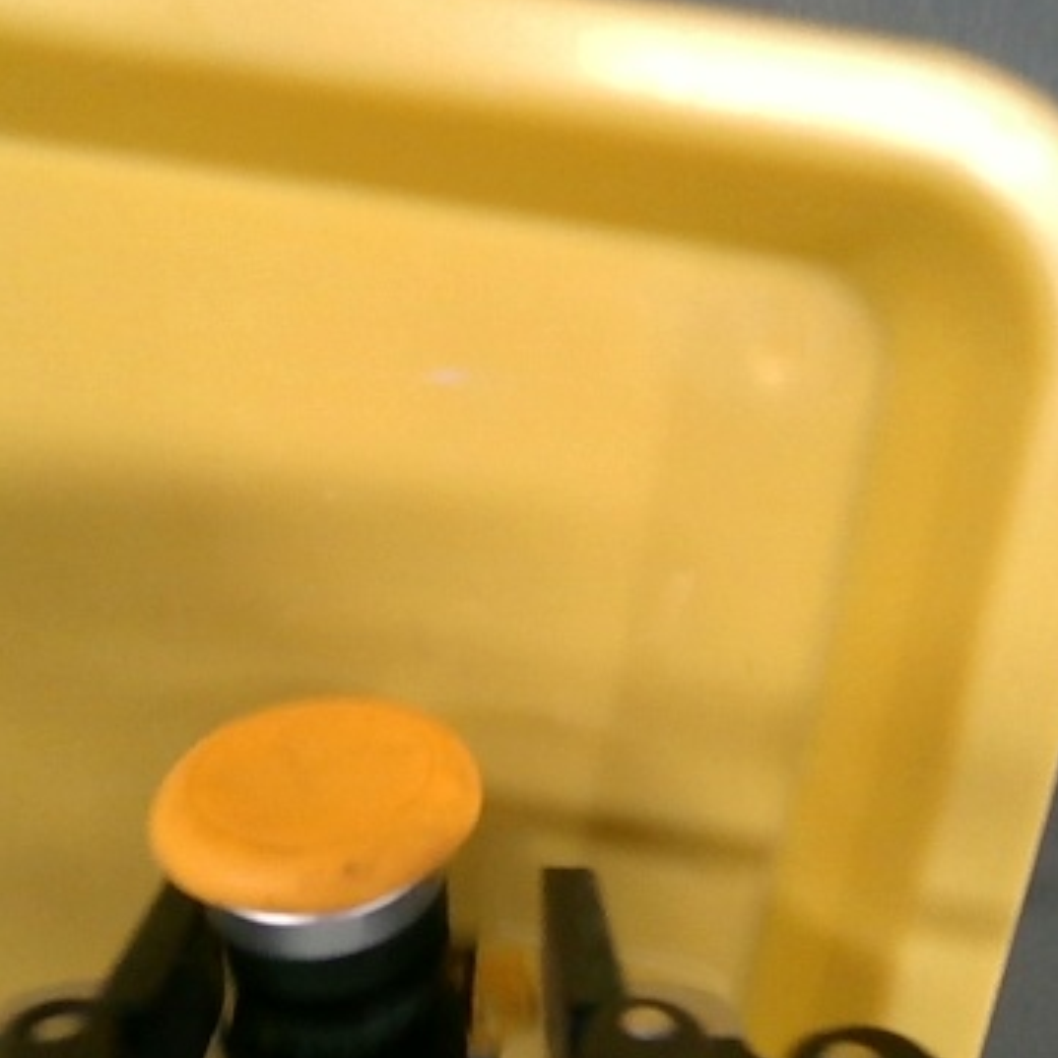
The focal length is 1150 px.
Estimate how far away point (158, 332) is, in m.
0.165
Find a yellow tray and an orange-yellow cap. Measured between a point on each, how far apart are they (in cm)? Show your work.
Yellow tray: pixel (51, 338), depth ≈ 16.6 cm
Orange-yellow cap: pixel (314, 805), depth ≈ 13.8 cm
Gap across the image ≈ 7.4 cm
Depth gap = 16.6 - 13.8 = 2.8 cm
Straight-line distance = √(gap across the image² + depth gap²) = √(7.4² + 2.8²) = 7.9 cm
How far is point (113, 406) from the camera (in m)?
0.168
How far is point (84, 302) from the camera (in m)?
0.165
